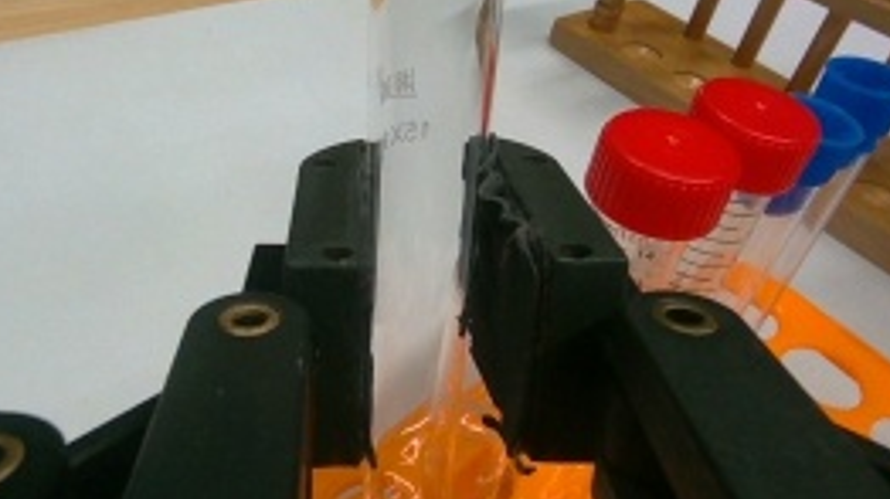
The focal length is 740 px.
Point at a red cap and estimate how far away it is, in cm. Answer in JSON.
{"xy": [660, 178], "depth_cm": 10.5}
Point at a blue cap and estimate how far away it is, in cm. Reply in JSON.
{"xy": [864, 86], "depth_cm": 14.2}
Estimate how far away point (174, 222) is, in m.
0.26
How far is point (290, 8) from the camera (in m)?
0.39
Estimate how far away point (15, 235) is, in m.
0.25
